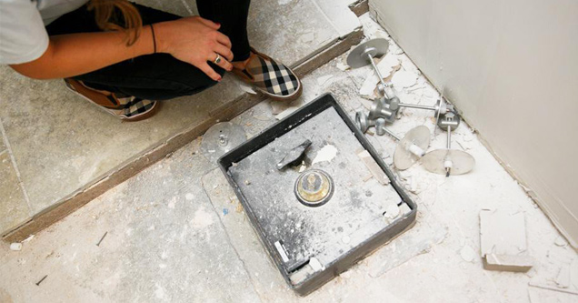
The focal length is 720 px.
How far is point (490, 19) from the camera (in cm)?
144.5
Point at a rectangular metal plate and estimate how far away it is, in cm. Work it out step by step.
Position in the image: (328, 222)
Opposite edges: (274, 126), (353, 262)
Apparent span = sqrt((353 - 274)**2 + (262 - 126)**2) = 157 px
Actual span ~ 36.8 cm
Depth = focal length * actual span / apparent span = 720 * 36.8 / 157 = 168.8 cm
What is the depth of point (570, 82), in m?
1.341
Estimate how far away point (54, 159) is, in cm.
180.4
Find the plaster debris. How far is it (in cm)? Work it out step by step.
Position in the image: (503, 241)
Opposite edges: (493, 210), (514, 270)
Apparent span = sqrt((514 - 493)**2 + (270 - 210)**2) = 64 px
Actual span ~ 14.2 cm
Depth = focal length * actual span / apparent span = 720 * 14.2 / 64 = 159.8 cm
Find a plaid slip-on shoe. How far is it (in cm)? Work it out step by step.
Position in the image: (114, 102)
Opposite edges: (66, 85), (153, 115)
Apparent span = sqrt((153 - 66)**2 + (115 - 85)**2) = 92 px
Actual span ~ 22.2 cm
Depth = focal length * actual span / apparent span = 720 * 22.2 / 92 = 173.7 cm
